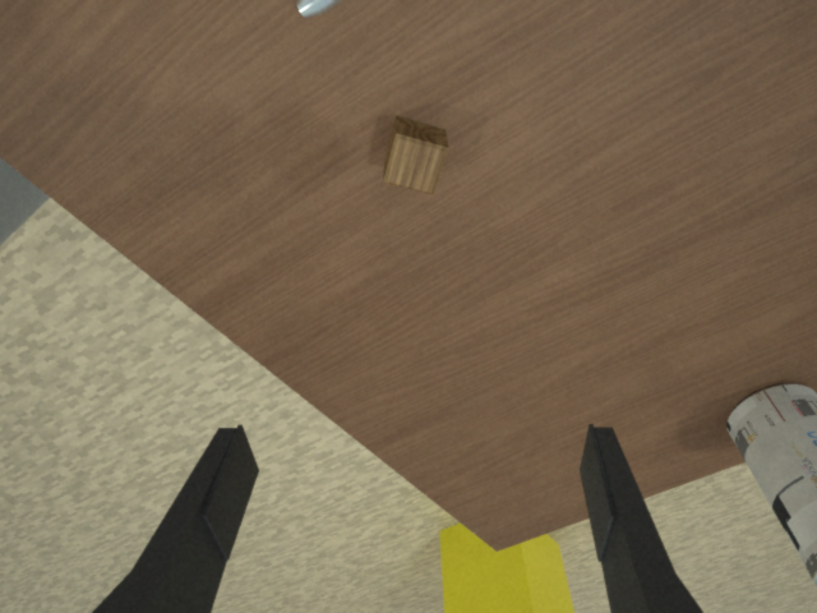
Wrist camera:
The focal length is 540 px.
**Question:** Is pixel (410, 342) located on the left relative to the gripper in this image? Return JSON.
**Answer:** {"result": true}

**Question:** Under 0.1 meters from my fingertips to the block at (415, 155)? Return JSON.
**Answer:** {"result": false}

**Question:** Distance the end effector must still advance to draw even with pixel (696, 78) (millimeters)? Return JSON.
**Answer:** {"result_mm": 185}

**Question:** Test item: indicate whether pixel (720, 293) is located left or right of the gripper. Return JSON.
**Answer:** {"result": "right"}

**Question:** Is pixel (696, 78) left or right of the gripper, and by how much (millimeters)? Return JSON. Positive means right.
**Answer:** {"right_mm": 118}

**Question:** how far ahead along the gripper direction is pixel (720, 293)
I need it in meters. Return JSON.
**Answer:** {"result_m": 0.194}

